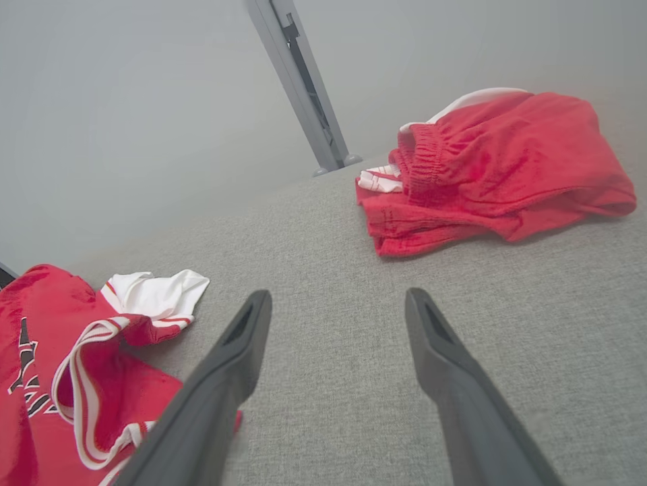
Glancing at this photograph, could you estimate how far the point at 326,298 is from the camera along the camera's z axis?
23.7 cm

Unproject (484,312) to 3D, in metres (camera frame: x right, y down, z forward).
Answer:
(0.089, 0.039, 0.183)

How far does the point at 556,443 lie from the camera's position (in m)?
0.134

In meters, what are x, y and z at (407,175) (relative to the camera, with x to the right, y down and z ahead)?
(0.059, -0.047, 0.232)

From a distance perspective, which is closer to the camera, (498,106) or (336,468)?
(336,468)

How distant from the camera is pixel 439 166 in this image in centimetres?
20.9

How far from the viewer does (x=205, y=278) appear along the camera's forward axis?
0.315 m

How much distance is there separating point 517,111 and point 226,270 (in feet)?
0.913

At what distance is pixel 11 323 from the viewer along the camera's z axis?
0.369 metres

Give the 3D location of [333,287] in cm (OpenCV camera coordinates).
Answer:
(0.7, 3.3, 24.3)

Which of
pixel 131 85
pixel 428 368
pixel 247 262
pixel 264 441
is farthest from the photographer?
pixel 131 85

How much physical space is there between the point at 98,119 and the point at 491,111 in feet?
2.304

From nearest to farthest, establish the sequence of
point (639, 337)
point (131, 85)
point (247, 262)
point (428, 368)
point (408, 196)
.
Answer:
point (428, 368) → point (639, 337) → point (408, 196) → point (247, 262) → point (131, 85)

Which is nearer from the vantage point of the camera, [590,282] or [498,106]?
[590,282]

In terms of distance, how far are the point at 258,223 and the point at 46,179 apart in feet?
2.239

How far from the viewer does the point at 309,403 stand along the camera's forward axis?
0.189 metres

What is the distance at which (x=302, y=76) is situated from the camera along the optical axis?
0.584 m

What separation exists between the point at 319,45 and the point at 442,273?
487mm

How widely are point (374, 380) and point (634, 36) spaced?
2.306ft

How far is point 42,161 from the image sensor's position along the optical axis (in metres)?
0.715

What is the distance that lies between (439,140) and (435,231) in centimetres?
6.2

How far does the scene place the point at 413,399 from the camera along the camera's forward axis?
0.169m

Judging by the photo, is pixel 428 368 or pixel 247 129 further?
pixel 247 129
